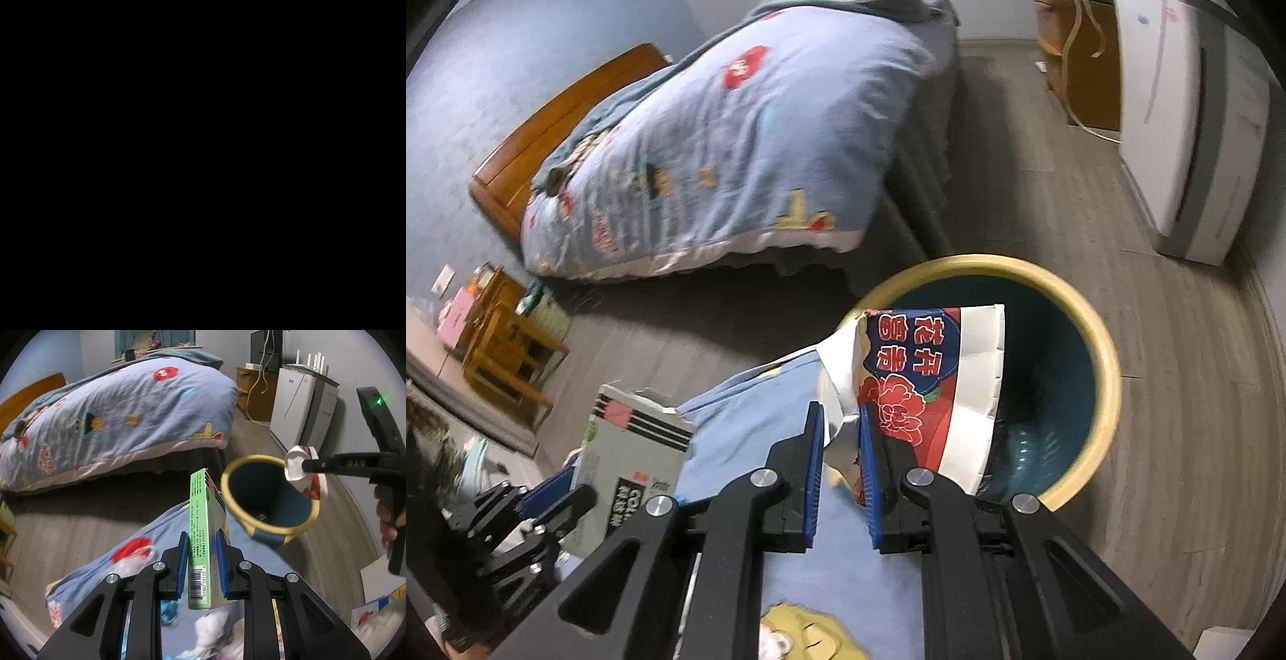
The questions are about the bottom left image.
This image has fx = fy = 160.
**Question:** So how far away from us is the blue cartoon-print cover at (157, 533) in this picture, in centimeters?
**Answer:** Somewhere near 29.8 centimetres.

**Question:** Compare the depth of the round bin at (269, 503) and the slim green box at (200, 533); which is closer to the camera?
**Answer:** I'd say the slim green box.

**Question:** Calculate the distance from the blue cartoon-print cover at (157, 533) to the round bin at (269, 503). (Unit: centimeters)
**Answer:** About 39.5 centimetres.

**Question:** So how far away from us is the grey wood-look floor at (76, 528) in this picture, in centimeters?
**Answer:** Depth: 55.2 centimetres.

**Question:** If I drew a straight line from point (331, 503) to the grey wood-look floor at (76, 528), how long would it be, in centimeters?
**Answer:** About 131.7 centimetres.

